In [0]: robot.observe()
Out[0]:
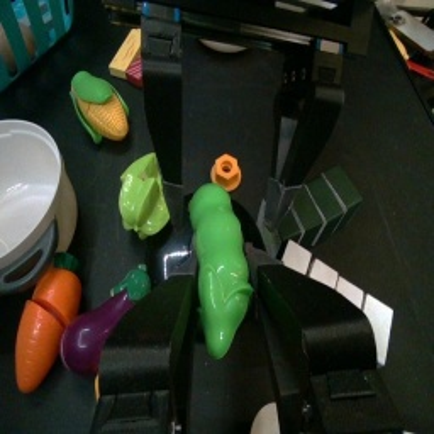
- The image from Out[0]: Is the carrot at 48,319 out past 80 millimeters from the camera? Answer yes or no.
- Yes.
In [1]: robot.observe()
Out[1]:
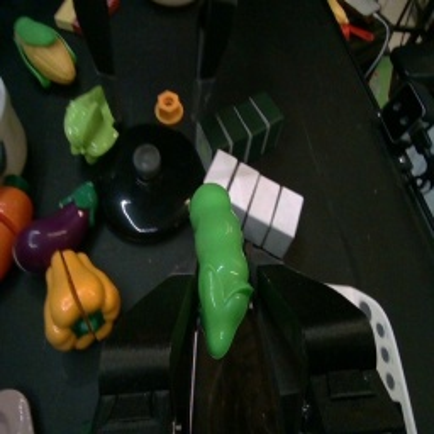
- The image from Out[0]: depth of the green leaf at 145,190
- 232 millimeters.
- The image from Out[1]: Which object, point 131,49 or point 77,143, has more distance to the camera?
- Point 131,49.
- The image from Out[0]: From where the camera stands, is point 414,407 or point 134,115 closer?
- Point 414,407.
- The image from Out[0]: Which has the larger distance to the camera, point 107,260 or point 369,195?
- Point 369,195.
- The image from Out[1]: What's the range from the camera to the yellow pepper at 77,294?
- 196 millimeters.
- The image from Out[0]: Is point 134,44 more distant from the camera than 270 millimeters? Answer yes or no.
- Yes.
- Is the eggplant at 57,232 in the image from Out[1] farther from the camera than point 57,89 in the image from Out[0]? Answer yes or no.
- No.
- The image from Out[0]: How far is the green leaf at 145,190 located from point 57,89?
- 211 millimeters.
